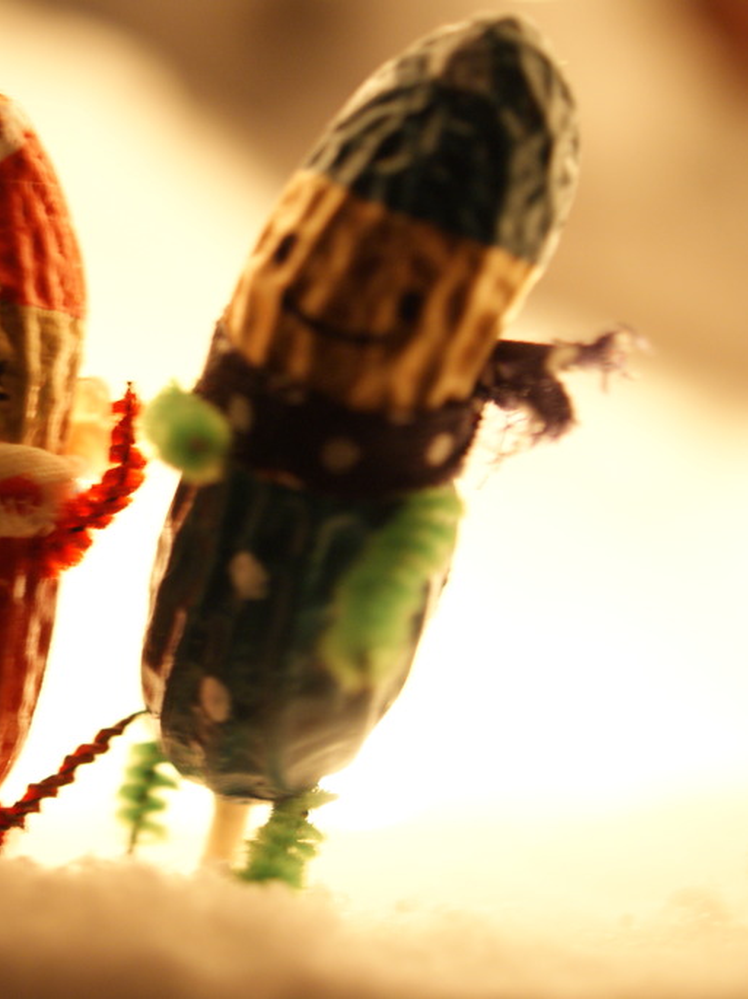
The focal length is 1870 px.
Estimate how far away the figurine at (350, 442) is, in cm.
12.2
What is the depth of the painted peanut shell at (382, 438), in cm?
12.2
